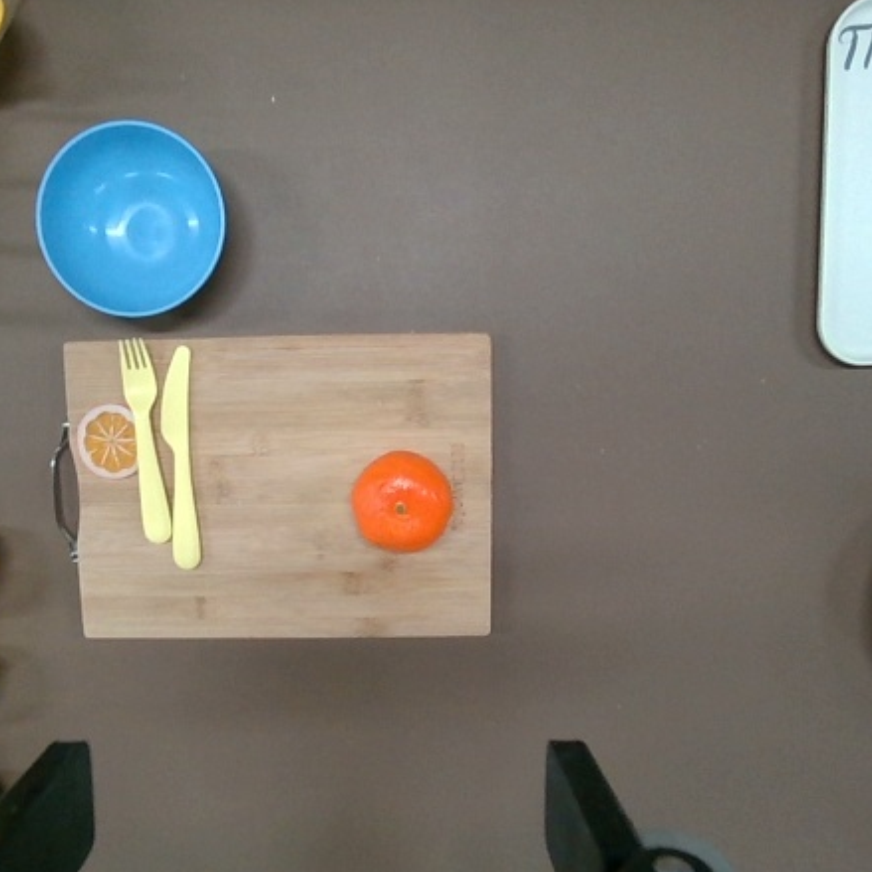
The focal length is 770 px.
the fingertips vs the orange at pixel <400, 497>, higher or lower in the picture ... lower
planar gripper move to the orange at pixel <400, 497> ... right: 3 cm, up: 1 cm
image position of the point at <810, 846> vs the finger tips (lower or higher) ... lower
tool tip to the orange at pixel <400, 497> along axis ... 38 cm
